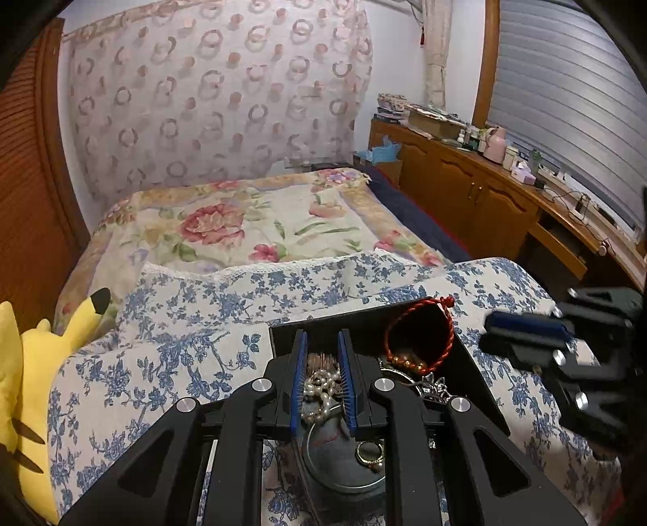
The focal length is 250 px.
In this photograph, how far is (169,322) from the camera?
16.37 inches

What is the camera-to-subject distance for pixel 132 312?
1.342 ft

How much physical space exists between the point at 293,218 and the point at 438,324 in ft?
2.616

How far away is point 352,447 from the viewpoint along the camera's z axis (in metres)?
0.148

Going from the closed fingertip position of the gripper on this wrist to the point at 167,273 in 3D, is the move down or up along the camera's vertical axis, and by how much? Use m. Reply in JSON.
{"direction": "up", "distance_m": 0.040}

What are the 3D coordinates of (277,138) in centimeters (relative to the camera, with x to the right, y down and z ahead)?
(-34.8, -103.7, 166.2)

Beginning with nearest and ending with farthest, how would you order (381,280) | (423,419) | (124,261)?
(423,419)
(381,280)
(124,261)

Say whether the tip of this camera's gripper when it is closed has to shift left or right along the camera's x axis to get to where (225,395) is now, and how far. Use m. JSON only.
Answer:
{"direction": "left", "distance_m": 0.077}

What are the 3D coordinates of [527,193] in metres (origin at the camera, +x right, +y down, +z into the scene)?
(1.020, -0.409, 0.880)

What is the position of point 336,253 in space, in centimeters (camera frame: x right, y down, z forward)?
(4.2, -6.9, 76.7)

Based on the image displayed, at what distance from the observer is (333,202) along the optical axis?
1016 mm

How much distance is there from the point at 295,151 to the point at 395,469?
80.10 inches

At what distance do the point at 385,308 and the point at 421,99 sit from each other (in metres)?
2.262

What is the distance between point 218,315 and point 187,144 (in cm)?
156.3

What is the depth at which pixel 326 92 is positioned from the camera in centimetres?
151.4

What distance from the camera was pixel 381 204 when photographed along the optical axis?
1051 millimetres

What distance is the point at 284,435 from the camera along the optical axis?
0.067 m

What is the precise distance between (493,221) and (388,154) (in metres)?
0.900

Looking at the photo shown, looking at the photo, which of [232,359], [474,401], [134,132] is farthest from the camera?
[134,132]

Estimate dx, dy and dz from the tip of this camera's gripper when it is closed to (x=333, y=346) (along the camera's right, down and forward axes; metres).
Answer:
(0.008, 0.021, 0.059)

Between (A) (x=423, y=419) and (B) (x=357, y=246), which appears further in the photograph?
(B) (x=357, y=246)

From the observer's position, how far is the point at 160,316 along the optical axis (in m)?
0.421

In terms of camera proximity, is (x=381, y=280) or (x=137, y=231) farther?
(x=137, y=231)

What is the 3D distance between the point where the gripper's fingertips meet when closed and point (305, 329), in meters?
0.037

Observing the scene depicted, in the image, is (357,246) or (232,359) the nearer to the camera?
(232,359)

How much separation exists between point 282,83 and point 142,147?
3.608 ft

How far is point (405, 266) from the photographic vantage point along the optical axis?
622 mm
